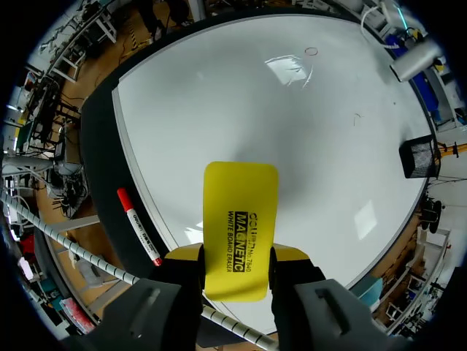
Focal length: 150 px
How much is the width of the yellow eraser, in centimetres?
approximately 4.4 centimeters

Estimate the distance from the camera to the yellow eraser. (Unit: centimetres)
approximately 9.3 centimeters

